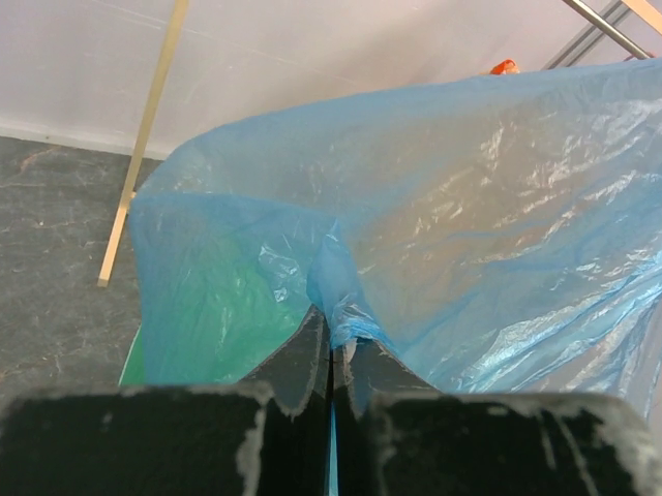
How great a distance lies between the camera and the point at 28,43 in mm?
593

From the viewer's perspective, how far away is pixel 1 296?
552 mm

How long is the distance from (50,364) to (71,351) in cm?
2.6

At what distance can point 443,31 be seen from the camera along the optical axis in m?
0.75

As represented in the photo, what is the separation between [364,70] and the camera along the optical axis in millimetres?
779

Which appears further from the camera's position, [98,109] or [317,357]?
[98,109]

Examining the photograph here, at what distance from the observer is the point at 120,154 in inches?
29.52

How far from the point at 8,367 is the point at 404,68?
0.74m

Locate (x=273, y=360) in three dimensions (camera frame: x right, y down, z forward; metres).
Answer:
(-0.012, 0.023, 0.091)

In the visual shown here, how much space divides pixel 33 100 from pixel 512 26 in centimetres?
78.7

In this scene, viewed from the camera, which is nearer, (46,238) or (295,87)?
(46,238)

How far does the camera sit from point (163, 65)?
1.599ft

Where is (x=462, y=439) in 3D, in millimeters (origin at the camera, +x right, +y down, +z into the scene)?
(9, 13, 30)

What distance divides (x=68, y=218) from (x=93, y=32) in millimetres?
259

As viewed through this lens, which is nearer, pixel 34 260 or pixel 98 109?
pixel 34 260

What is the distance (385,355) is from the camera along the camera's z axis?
0.09 m

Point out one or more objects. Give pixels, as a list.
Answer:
- bin (204, 331)
- bag (474, 227)

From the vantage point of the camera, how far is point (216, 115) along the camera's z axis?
77.8 cm
